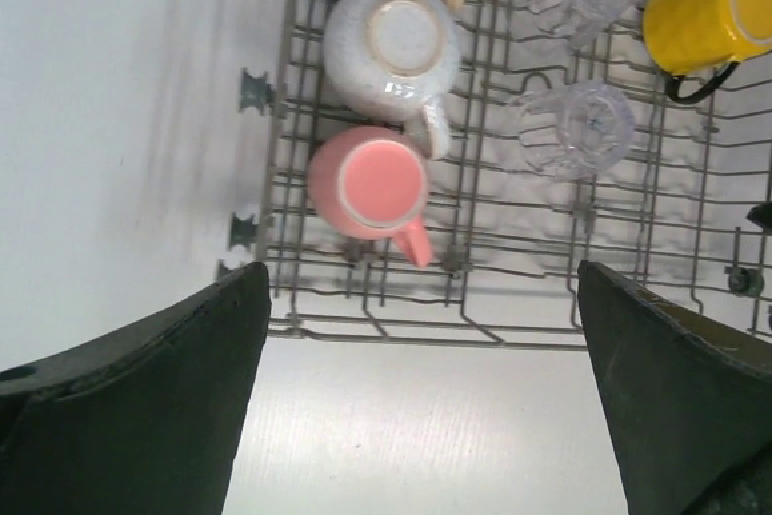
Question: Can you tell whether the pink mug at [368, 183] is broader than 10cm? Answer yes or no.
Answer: No

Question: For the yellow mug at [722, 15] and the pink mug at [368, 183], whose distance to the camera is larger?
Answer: The yellow mug

